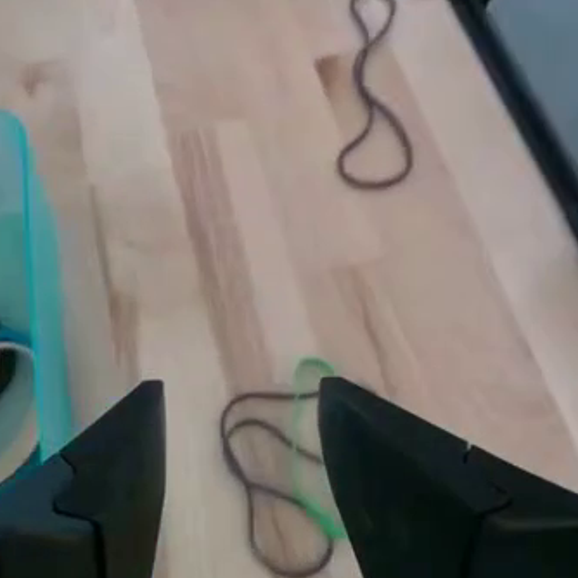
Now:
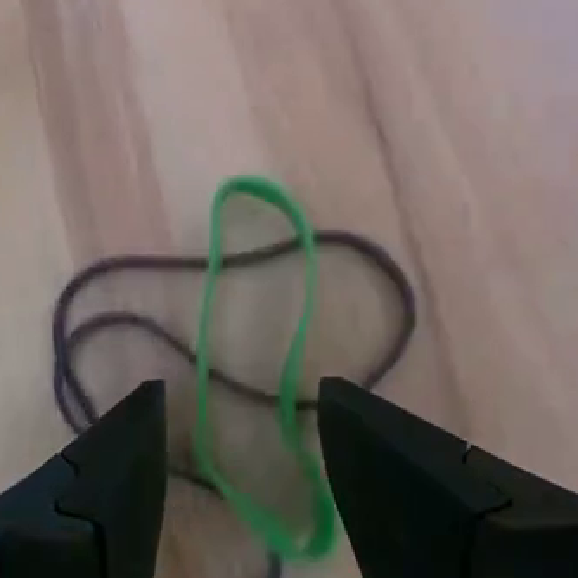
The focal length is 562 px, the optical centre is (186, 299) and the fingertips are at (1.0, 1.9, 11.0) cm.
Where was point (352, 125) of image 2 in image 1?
[359, 333]
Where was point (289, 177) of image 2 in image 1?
[331, 358]
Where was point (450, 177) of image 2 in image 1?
[407, 359]
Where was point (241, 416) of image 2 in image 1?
[313, 470]
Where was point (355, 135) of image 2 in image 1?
[361, 338]
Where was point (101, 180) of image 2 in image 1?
[240, 355]
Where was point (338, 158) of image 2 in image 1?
[353, 348]
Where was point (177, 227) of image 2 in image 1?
[277, 378]
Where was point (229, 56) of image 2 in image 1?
[299, 297]
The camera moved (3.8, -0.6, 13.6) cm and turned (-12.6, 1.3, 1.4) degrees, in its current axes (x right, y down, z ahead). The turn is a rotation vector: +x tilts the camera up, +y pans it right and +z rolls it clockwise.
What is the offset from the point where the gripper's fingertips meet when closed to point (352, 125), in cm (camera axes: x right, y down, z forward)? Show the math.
Match in image 1: (359, 333)
Lens distortion: small
Without the rotation = (359, 333) rotated by (12.6, -1.3, -1.4) degrees = (346, 205)
Disparity in y = 205 − 125 = 80 px
Pixels from centre = 205 − 299 = -94 px
Depth = (focal length × move down − pixels from centre × move ahead) ÷ disparity = (562 × (-0.6) − (-94) × 13.6) ÷ 80 = (-337.2 − (-1278.4)) ÷ 80 = 941.2 ÷ 80 = 11.8 cm
Right of the camera = (x − centre x) × depth ÷ focal length = (352 − 186) × 11.8 ÷ 562 = 3.5 cm
Down from the camera = (y − centre y) × depth ÷ focal length = (125 − 299) × 11.8 ÷ 562 = -3.7 cm
Offset = (right, down, depth) − fingertips = (3.5, -3.7, 11.8) − (1.0, 1.9, 11.0) = (2.5, -5.6, 0.8) cm
Between the fingers? no
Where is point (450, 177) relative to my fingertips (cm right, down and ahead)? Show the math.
Match in image 1: (407, 359)
Lens distortion: small
Without the rotation = (407, 359) rotated by (12.6, -1.3, -1.4) degrees = (393, 230)
Disparity in x = 393 − 450 = -57 px
Pixels from centre = 393 − 186 = 207 px
Depth = (focal length × move right − pixels from centre × move ahead) ÷ disparity = (562 × 3.8 − 207 × 13.6) ÷ (-57) = (2135.6 − 2815.2) ÷ (-57) = -679.6 ÷ (-57) = 11.9 cm
Right of the camera = (x − centre x) × depth ÷ focal length = (450 − 186) × 11.9 ÷ 562 = 5.6 cm
Down from the camera = (y − centre y) × depth ÷ focal length = (177 − 299) × 11.9 ÷ 562 = -2.6 cm
Offset = (right, down, depth) − fingertips = (5.6, -2.6, 11.9) − (1.0, 1.9, 11.0) = (4.6, -4.5, 0.9) cm
Between the fingers? no
